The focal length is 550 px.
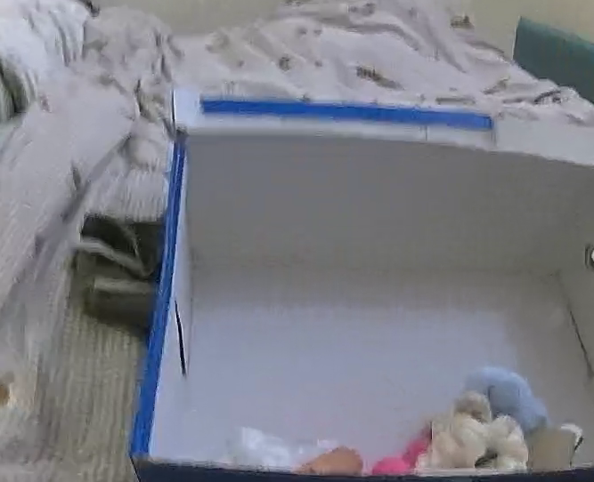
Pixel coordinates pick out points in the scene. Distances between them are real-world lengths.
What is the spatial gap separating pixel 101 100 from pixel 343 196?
557 mm

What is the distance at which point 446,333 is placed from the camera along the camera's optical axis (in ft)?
1.337

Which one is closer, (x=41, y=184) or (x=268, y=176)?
(x=268, y=176)

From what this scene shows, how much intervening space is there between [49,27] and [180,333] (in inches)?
37.28

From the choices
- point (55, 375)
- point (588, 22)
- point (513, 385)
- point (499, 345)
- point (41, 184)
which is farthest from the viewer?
point (588, 22)

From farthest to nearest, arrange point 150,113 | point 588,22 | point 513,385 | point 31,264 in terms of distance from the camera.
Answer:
point 588,22 > point 150,113 > point 31,264 > point 513,385

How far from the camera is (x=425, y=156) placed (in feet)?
1.238

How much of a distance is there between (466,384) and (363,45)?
1094mm

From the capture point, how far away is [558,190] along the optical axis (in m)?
0.399

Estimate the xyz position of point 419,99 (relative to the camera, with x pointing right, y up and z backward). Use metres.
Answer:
(0.276, 0.315, -1.168)

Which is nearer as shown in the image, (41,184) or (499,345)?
(499,345)

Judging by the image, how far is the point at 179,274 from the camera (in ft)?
1.042

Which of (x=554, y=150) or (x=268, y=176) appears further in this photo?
(x=554, y=150)

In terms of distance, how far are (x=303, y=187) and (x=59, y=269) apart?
0.795ft

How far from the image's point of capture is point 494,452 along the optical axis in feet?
0.887

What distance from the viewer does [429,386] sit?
373 mm

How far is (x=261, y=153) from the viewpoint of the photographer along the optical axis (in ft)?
1.211

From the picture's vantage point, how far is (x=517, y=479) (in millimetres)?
221

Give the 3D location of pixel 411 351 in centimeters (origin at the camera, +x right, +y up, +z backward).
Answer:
(8.6, -7.9, -39.3)

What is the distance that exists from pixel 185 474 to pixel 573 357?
33.4 centimetres

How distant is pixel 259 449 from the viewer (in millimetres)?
314

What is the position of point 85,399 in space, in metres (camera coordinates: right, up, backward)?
(-0.150, -0.113, -0.359)

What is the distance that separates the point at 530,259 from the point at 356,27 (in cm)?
104.6
